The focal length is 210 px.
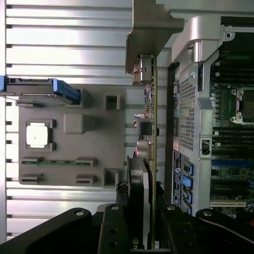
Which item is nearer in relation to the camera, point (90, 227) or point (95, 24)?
point (90, 227)

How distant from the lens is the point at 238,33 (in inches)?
10.64

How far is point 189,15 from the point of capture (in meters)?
0.426

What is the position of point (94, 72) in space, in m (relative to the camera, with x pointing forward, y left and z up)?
(0.433, 0.066, 0.112)

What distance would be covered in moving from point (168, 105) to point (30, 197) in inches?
13.76

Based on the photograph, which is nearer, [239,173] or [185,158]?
[185,158]

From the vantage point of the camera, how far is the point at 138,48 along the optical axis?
0.124 metres

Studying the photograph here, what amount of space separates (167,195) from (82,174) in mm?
178

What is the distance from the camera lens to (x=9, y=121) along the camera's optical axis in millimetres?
437

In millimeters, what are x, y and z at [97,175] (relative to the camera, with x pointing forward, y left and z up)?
(432, 62, -101)

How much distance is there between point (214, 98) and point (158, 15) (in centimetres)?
35.2

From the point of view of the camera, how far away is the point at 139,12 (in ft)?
0.329

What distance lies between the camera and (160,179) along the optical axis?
43.5 cm

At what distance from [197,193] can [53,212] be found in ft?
1.033

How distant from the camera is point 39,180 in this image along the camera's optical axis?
417 millimetres

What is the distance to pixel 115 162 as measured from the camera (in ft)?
1.420

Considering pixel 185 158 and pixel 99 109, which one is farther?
pixel 99 109
